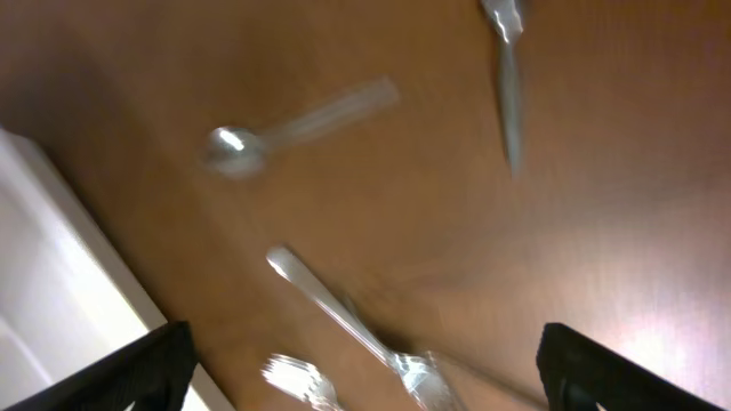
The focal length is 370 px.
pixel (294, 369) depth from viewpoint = 0.283 metres
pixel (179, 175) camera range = 0.281 metres
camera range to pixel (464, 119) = 0.243 metres
